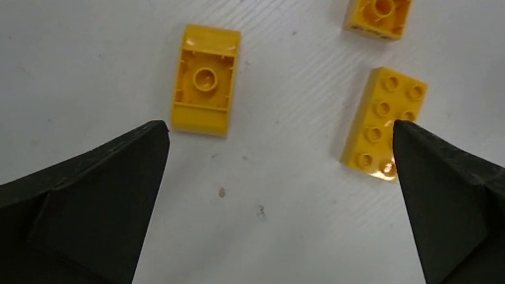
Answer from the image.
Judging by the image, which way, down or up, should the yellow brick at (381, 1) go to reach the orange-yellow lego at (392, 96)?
Down.
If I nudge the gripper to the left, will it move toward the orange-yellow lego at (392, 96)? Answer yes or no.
No.
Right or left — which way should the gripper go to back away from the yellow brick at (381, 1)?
Left.
